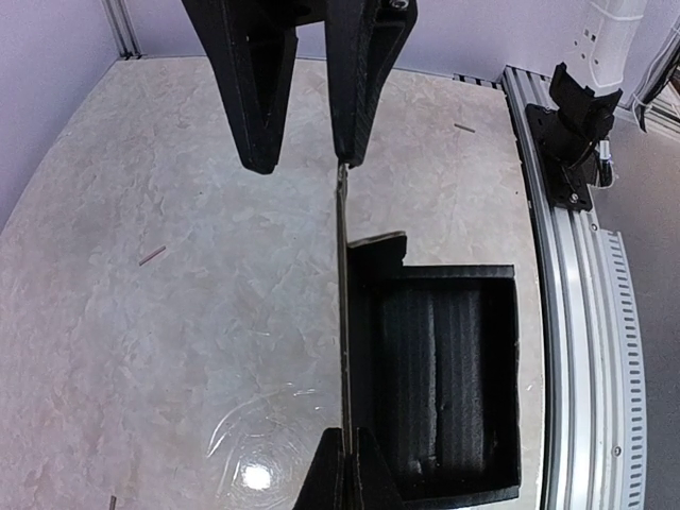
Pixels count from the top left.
Could you check if the surface at (278, 367) is closer to the camera than 70 cm?
Yep
Is the surface at (253, 260) at a shallower depth than the surface at (117, 117)?
Yep
I'd like the distance from the camera to the surface at (428, 182). In cm, please. Digits only.
43.5
distance from camera to the surface at (377, 424) (cm)? Digits only.
19.2
Where along the depth axis is the surface at (444, 138), counting from the camera (cm)? Digits only.
47.3
How much distance separates the camera from the surface at (540, 232) (cm)? Digits only.
41.4
